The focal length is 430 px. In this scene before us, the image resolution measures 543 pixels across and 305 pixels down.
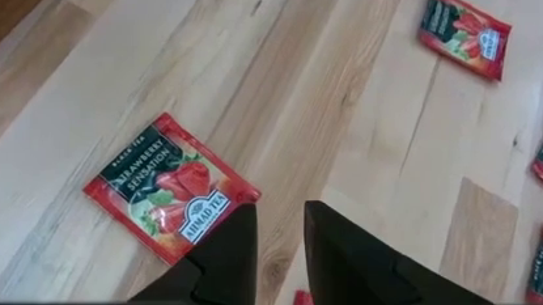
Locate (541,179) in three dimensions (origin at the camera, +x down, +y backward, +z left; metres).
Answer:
(0.020, -0.318, -0.195)

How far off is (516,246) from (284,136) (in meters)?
0.172

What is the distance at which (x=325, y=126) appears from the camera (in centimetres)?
28.2

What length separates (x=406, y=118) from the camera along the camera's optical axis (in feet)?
0.996

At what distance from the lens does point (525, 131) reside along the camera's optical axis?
0.331 metres

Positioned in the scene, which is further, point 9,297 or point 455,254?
point 455,254

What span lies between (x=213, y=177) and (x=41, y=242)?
9.7 cm

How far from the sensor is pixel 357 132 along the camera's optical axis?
287 millimetres

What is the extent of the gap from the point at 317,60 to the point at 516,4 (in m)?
0.211

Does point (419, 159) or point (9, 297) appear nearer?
point (9, 297)

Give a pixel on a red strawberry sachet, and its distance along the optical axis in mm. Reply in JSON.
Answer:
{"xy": [172, 187], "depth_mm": 234}

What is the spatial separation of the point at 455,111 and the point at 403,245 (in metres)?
0.114

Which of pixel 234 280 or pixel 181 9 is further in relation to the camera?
pixel 181 9

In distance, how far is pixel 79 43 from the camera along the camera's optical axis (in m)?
0.252

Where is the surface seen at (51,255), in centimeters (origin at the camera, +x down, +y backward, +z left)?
(5.2, -20.8, 11.2)

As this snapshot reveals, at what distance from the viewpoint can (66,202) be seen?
0.219 m

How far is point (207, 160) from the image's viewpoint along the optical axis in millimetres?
248

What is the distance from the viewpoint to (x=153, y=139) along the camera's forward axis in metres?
0.242
